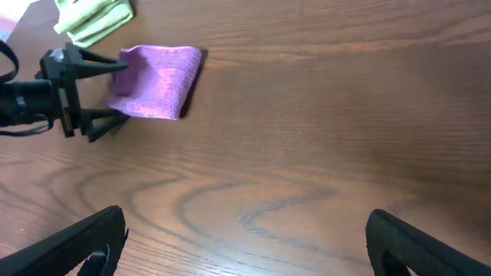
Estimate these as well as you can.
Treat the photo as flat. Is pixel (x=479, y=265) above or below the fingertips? below
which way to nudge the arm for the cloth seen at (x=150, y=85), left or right left
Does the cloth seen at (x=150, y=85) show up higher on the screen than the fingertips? yes
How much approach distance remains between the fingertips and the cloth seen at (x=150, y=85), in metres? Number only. 0.32
